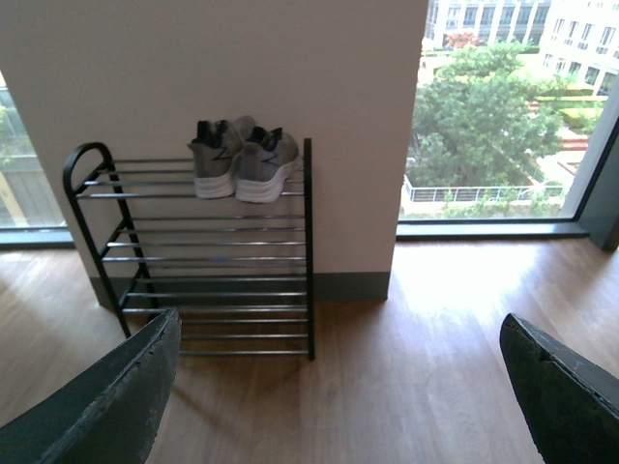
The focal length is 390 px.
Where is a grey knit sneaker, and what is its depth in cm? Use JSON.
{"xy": [216, 147], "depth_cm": 70.8}
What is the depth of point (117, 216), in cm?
95.9
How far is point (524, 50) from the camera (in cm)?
112.4
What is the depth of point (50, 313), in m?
1.18
